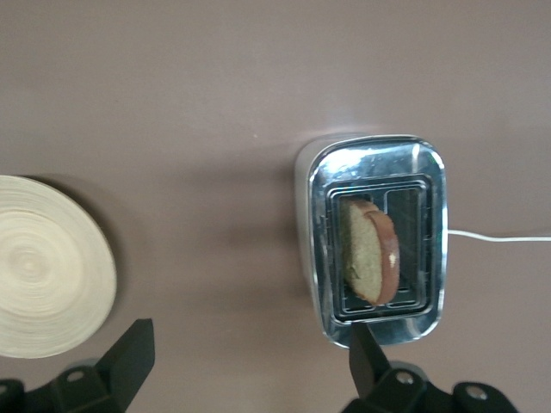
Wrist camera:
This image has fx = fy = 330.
The gripper is lined up with the bread once it moves 10.5 cm to the right and 1.0 cm up.
Moving straight along its axis, the tool tip reaches the level of the bread after 17.8 cm.
